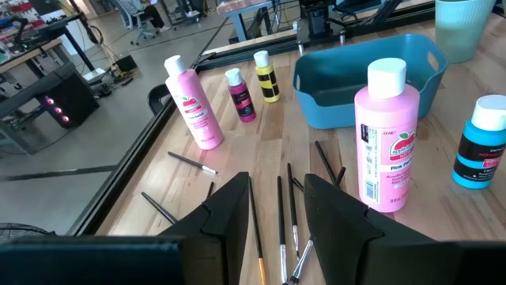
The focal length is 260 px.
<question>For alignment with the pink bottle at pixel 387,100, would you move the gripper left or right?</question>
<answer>right</answer>
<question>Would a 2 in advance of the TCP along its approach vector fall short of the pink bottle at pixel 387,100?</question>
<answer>Yes.</answer>
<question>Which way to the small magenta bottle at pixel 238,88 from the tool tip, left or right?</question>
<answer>left</answer>
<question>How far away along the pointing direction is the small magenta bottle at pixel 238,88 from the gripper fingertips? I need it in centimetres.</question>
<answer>36.2</answer>
